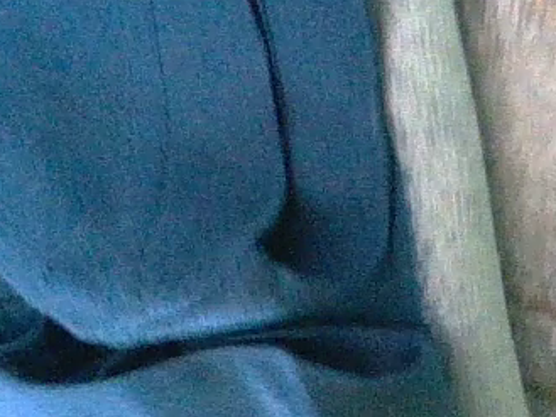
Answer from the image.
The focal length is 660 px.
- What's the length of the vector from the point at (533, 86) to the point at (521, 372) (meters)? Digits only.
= 0.038
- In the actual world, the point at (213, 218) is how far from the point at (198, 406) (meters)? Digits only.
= 0.036
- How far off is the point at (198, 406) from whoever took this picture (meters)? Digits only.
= 0.113
